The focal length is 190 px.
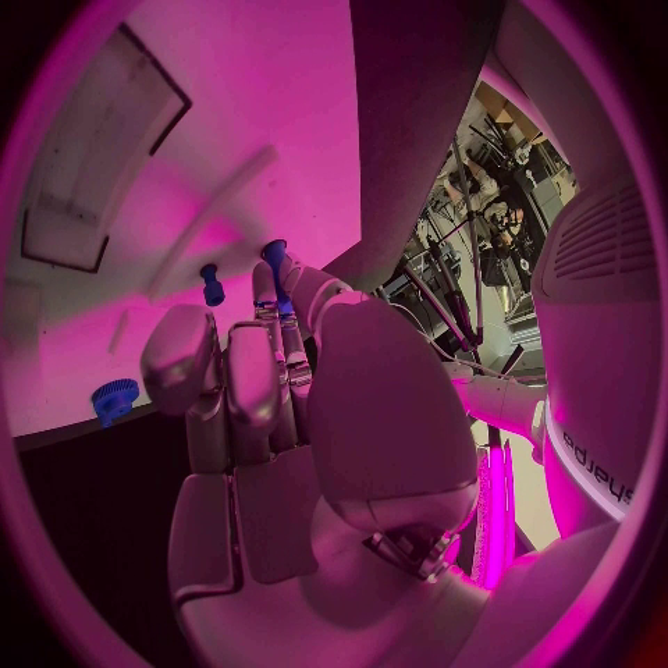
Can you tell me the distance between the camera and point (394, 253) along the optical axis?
386 mm

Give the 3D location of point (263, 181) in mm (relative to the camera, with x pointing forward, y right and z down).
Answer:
(86, -35, -66)

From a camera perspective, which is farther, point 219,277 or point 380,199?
point 380,199

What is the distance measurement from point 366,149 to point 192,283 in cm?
14.3

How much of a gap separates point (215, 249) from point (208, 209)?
0.025 m

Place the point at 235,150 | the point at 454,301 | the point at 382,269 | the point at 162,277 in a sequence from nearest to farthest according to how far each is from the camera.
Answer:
the point at 235,150
the point at 162,277
the point at 382,269
the point at 454,301

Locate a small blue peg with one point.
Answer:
(277, 263)

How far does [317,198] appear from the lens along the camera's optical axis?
125 mm

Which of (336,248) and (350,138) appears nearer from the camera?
(350,138)

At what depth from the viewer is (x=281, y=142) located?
74 millimetres

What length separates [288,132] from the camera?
7.2 cm

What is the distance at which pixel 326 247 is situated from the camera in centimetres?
19.6

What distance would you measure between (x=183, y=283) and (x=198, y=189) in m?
0.056

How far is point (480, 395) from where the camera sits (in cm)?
35.3

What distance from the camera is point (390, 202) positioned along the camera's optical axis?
191 millimetres

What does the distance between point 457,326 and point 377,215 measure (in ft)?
1.733

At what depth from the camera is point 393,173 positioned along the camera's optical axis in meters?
0.147

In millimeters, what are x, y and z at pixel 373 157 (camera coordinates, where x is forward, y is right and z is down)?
(119, 35, -109)
